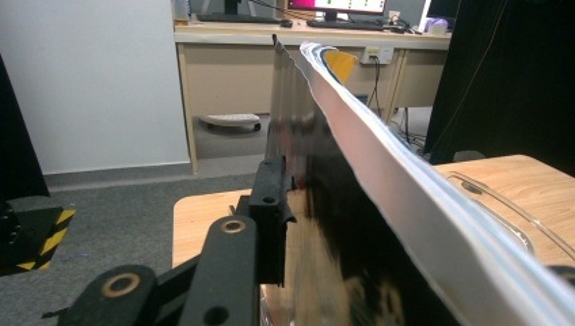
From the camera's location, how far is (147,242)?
1.186 meters

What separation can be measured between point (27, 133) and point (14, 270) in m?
0.484

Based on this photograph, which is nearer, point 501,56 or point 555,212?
point 555,212

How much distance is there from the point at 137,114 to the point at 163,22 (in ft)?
1.444

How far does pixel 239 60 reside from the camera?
1398 mm

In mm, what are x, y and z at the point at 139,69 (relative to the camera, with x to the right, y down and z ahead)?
(-660, -412, 1302)

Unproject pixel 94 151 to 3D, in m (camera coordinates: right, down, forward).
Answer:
(-0.941, -0.053, 1.424)

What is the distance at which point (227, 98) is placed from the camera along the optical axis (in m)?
1.480

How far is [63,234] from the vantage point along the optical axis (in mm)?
1184

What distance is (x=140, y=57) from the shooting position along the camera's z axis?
127.9cm

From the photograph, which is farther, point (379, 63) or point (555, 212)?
point (379, 63)

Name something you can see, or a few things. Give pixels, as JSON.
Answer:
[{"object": "magazine", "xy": [380, 204]}]

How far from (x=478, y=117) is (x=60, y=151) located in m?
2.102

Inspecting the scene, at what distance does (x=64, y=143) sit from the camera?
1369 mm

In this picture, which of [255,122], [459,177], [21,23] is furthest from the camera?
[255,122]

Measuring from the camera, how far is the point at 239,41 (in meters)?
1.340

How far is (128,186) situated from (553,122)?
206.4 centimetres

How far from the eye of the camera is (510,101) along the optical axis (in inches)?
59.82
